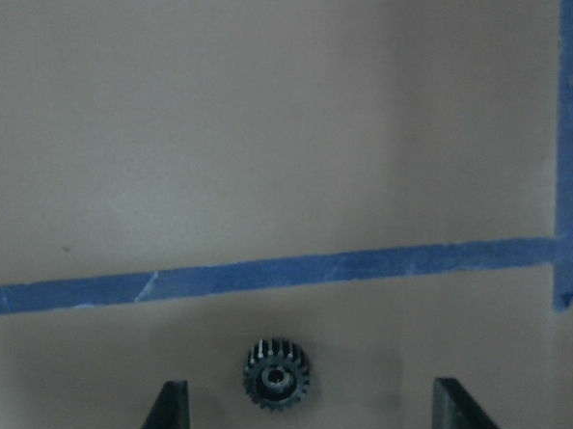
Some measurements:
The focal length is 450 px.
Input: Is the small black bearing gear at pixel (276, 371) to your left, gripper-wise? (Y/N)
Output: Y
